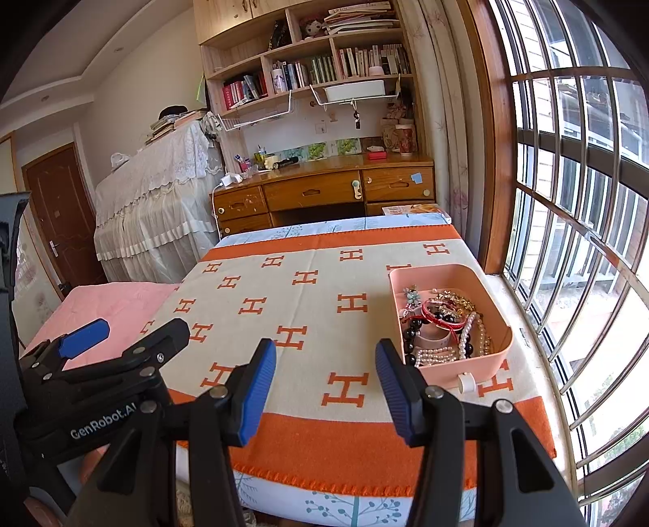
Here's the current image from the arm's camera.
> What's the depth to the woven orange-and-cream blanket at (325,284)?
I'd say 43.5 cm.
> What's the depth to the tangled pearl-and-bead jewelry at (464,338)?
I'd say 24.5 cm.
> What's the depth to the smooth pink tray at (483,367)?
I'd say 20.3 cm.
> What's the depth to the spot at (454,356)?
I'd say 25.3 cm.
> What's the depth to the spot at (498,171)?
I'd say 65.4 cm.
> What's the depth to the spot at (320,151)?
I'd say 149.8 cm.
